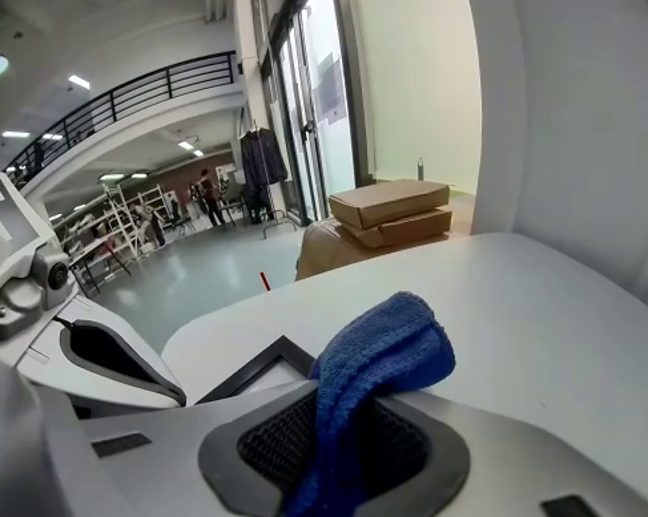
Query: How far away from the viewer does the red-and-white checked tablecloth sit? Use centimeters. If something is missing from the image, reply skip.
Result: skip
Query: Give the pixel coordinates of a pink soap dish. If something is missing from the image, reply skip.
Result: skip
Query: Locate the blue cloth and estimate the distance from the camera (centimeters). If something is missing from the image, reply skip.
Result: (378, 354), 8.6 cm
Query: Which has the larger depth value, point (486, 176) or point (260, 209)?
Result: point (260, 209)
